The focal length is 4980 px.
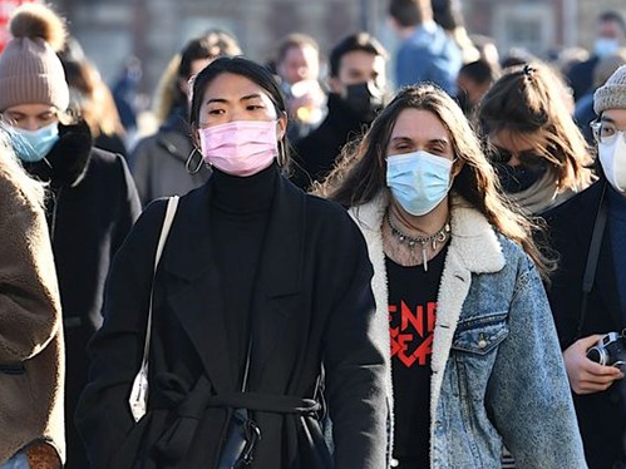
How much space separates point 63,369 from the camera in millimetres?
13355

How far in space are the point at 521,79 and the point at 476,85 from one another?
17.3ft

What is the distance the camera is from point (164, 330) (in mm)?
11471

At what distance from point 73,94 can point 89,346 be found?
6.78 meters

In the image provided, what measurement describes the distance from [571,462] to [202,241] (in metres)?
1.31

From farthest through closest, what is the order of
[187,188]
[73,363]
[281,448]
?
[187,188] → [73,363] → [281,448]

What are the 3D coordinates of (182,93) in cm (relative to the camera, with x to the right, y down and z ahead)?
(-52, -57, 2001)

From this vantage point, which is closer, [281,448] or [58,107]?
[281,448]

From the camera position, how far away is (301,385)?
1143cm

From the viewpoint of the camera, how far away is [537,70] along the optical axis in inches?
614

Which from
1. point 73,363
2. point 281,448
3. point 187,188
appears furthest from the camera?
point 187,188

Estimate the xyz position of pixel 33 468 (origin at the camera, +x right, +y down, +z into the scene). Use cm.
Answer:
(-72, 60, 1280)

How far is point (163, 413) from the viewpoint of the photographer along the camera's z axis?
445 inches

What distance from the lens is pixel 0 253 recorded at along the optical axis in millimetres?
12673

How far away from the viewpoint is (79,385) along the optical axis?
14637mm

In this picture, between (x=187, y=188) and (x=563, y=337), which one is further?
(x=187, y=188)

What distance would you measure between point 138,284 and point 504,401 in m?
1.32

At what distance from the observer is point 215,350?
1131cm

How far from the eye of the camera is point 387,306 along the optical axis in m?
12.4

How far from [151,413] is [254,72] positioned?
38.9 inches

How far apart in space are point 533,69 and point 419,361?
3.31 metres

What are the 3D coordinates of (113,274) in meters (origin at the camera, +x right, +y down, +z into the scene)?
(-0.46, 0.09, 11.60)

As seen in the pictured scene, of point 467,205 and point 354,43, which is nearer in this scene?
point 467,205
